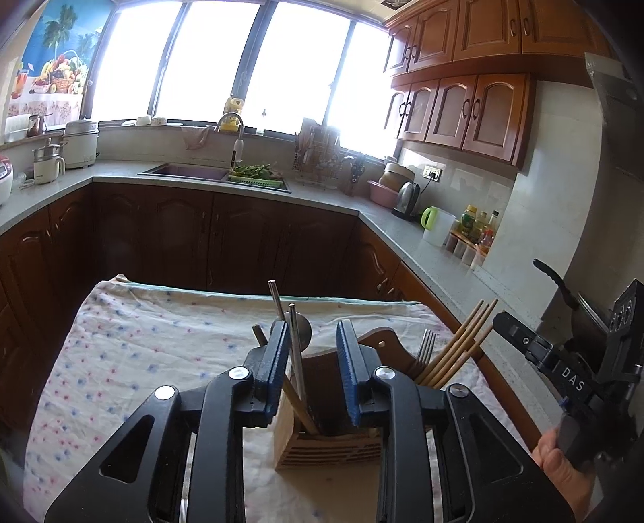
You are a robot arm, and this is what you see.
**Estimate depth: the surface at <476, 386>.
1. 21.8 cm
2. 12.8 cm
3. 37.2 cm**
3. 37.2 cm

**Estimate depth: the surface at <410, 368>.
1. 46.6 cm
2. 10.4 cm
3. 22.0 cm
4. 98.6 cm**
3. 22.0 cm

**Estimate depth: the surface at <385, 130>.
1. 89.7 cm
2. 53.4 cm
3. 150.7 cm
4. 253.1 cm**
3. 150.7 cm

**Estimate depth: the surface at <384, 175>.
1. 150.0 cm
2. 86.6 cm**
1. 150.0 cm

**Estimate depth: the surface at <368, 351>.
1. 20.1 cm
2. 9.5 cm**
2. 9.5 cm

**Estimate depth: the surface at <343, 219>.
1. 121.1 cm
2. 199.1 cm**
1. 121.1 cm

